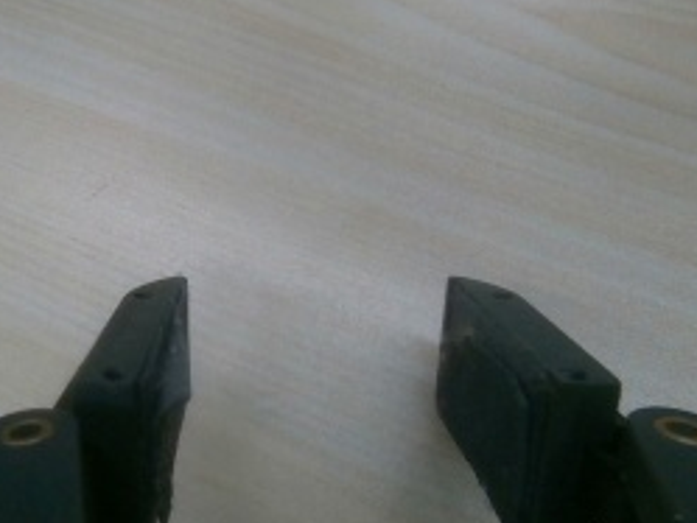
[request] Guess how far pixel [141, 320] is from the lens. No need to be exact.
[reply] around 81 mm
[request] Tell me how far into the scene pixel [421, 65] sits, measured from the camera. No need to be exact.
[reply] around 151 mm
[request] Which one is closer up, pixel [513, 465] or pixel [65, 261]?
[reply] pixel [513, 465]
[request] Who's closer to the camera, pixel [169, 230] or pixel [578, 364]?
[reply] pixel [578, 364]
